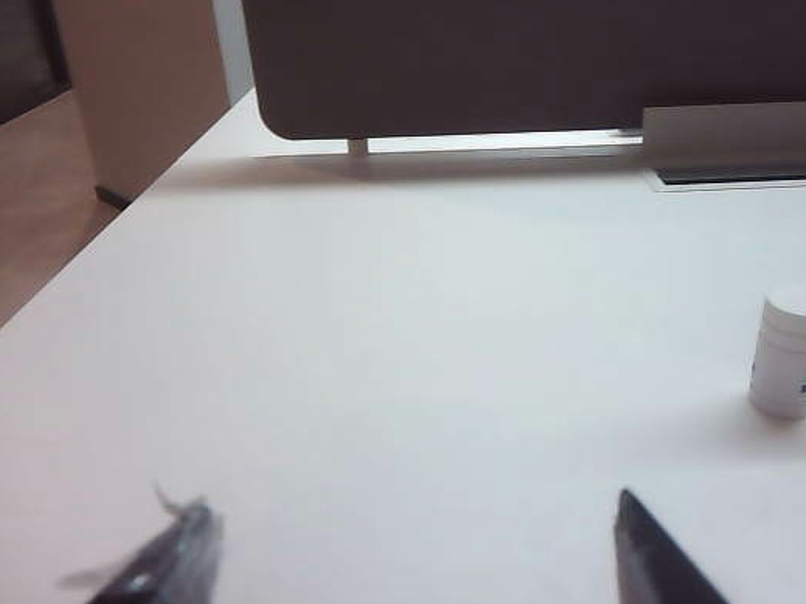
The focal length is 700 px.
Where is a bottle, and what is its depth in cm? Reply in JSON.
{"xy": [795, 326], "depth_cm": 35.2}
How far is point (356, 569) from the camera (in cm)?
29.5
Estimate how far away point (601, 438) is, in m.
0.363
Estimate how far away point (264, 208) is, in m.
0.664
